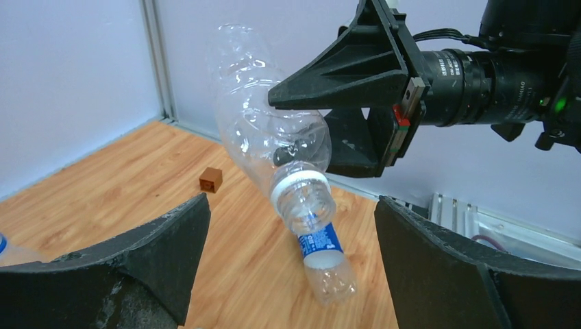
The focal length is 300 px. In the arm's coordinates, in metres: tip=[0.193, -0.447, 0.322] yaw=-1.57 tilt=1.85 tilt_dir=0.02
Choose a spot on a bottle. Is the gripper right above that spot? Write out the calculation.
Bottle: at (275, 140)
Spot straight below the gripper: (293, 201)
Gap right in the image ~ -0.011 m
Gap up in the image ~ 0.030 m
Image right, in the arm's axes = (cos(yaw), sin(yaw)) = (cos(-1.57), sin(-1.57)) = (0.001, -1.000)
Image up, in the arm's axes = (-sin(yaw), cos(yaw)) = (1.000, 0.001)
Move = gap right * image right + gap up * image up = -0.011 * (0.001, -1.000) + 0.030 * (1.000, 0.001) = (0.030, 0.011) m
Goal = tip + move = (0.193, -0.447) + (0.030, 0.011) = (0.223, -0.436) m
Distance to move = sqrt(0.030**2 + 0.011**2) = 0.032 m
Lined up (within 0.02 m)? 0.032 >= 0.02, so no
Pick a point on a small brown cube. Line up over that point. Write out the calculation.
Small brown cube: at (210, 178)
Spot straight below the gripper: (293, 201)
Gap right in the image ~ -0.144 m
Gap up in the image ~ 0.340 m
Image right, in the arm's axes = (cos(yaw), sin(yaw)) = (cos(-1.57), sin(-1.57)) = (0.001, -1.000)
Image up, in the arm's axes = (-sin(yaw), cos(yaw)) = (1.000, 0.001)
Move = gap right * image right + gap up * image up = -0.144 * (0.001, -1.000) + 0.340 * (1.000, 0.001) = (0.340, 0.144) m
Goal = tip + move = (0.193, -0.447) + (0.340, 0.144) = (0.533, -0.303) m
Distance to move = sqrt(0.340**2 + 0.144**2) = 0.369 m
Lined up already (within 0.02 m)? 0.369 >= 0.02, so no
